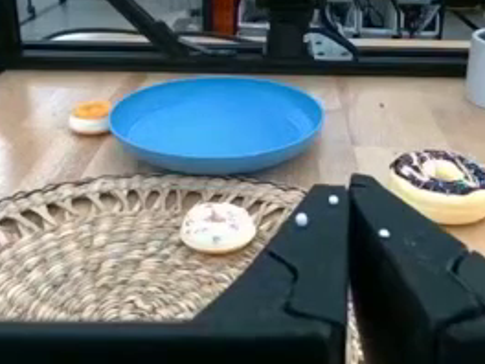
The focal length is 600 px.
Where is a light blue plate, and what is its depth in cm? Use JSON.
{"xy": [204, 124], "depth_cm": 59.0}
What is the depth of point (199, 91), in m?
0.637
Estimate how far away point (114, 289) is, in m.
0.346
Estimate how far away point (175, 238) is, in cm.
39.7
